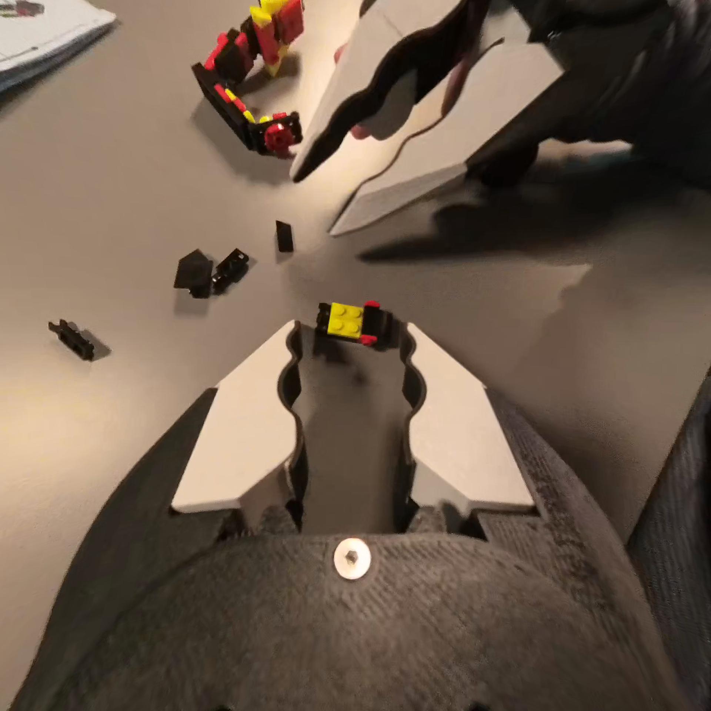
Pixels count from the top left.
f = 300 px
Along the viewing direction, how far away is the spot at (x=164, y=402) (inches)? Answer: 5.4
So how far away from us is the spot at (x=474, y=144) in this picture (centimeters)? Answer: 11.7
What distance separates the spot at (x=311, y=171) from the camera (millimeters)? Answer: 145
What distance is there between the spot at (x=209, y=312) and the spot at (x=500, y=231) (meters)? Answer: 0.180
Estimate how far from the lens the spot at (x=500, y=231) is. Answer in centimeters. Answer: 19.0
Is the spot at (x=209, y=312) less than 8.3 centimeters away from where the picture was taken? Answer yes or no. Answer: no
